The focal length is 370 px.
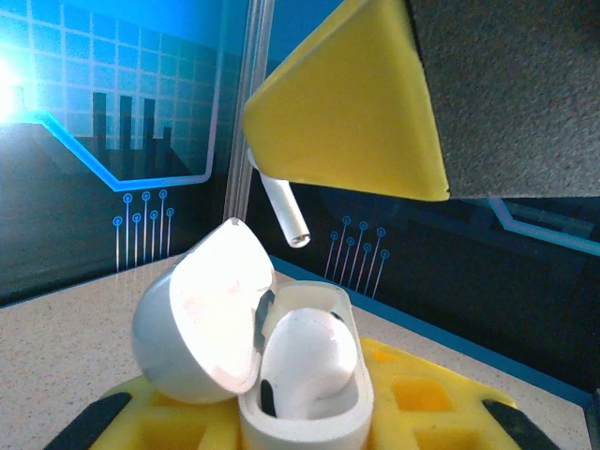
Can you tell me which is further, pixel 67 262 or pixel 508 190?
pixel 67 262

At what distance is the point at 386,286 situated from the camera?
698 mm

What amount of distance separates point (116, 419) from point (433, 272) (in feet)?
2.13

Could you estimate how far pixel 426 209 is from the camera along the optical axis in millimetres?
636

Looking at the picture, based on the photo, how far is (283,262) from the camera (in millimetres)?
805

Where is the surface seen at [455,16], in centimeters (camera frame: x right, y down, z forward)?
(2.1, -2.8, 4.9)

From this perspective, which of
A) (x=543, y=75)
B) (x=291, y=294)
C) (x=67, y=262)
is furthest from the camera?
(x=67, y=262)

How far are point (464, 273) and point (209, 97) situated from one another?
575mm

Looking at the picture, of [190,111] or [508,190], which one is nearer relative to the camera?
[508,190]

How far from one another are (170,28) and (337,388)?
2.253 feet

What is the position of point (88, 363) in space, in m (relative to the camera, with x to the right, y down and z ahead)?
(-0.249, 0.163, 0.425)

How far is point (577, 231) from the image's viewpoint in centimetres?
52.4

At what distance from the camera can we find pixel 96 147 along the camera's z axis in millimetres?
564

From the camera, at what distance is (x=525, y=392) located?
20.11 inches

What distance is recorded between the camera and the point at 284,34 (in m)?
0.73

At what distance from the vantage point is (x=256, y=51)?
0.74m

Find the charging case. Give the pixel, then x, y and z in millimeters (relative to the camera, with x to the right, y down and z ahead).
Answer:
(319, 427), at (3, 29, 51)

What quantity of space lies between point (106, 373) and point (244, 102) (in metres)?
0.56
